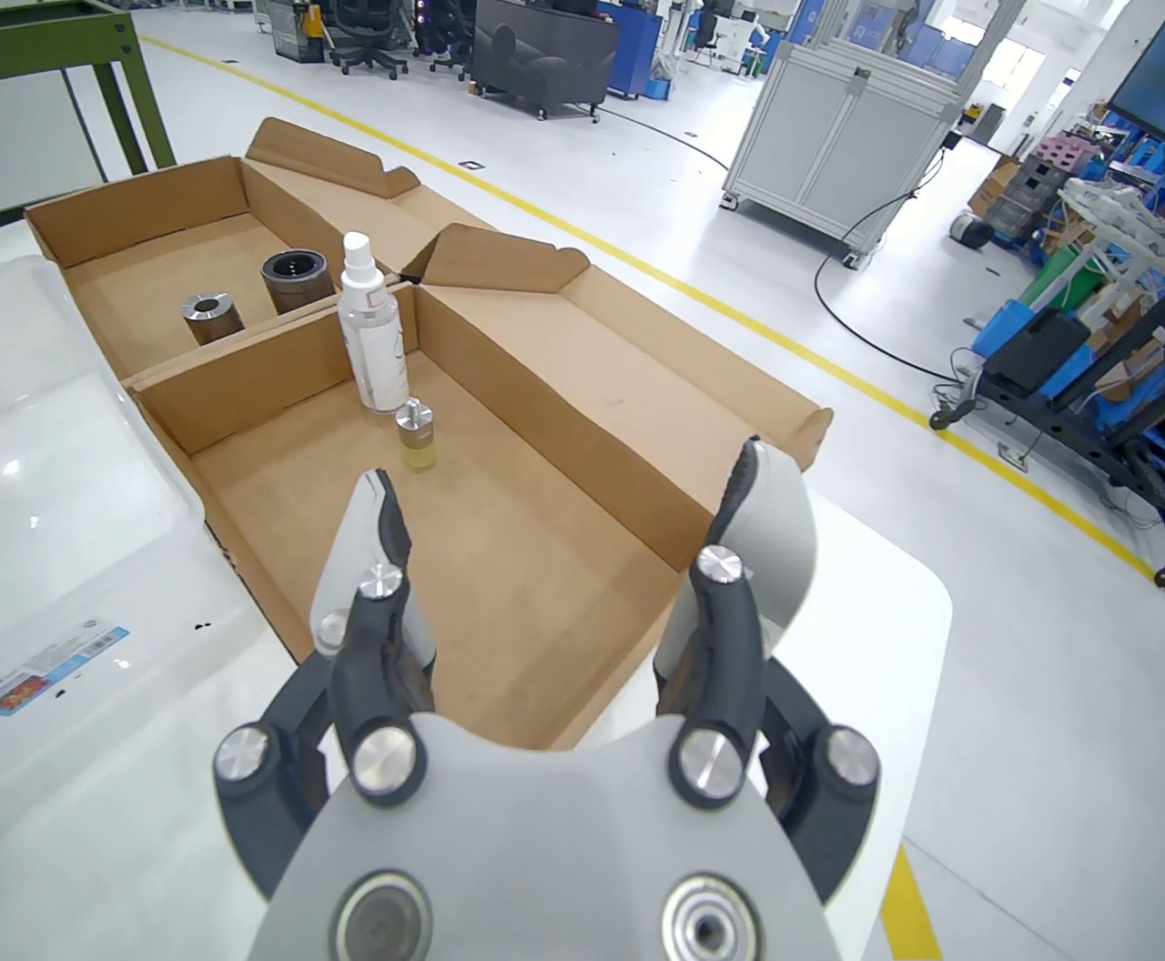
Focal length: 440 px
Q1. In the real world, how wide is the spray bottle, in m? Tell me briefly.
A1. About 0.040 metres, judging by the image.

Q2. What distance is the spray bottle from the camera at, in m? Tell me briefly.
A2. About 0.304 metres from the camera.

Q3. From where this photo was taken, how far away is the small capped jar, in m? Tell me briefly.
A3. It's about 0.310 metres away.

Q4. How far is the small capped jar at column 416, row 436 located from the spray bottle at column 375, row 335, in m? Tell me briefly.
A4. Approximately 0.076 metres.

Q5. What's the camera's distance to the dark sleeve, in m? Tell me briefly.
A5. That's 0.342 metres.

